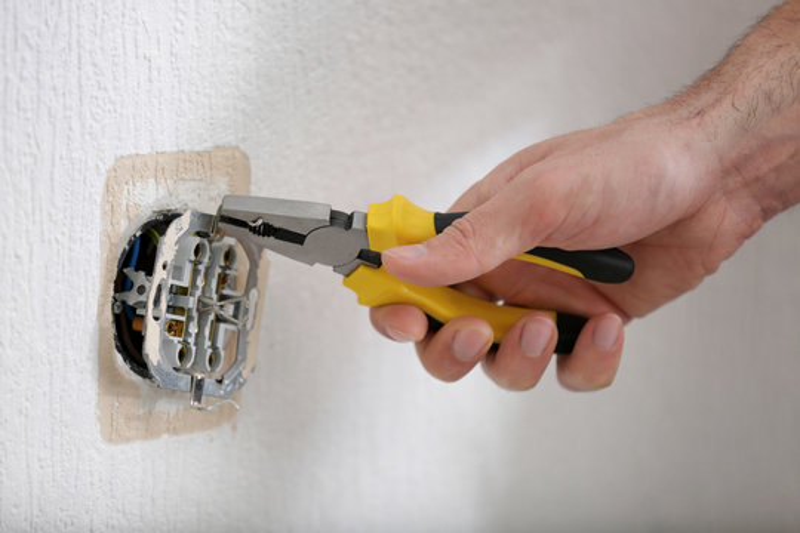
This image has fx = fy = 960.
Q1. Need the pliers at (385, 233)'s length. Use cm. Digits only.
A1. 17.5

Q2. How wide must the gripper open to fit around the pliers at (385, 233), in cm? Digits only.
A2. 4.5

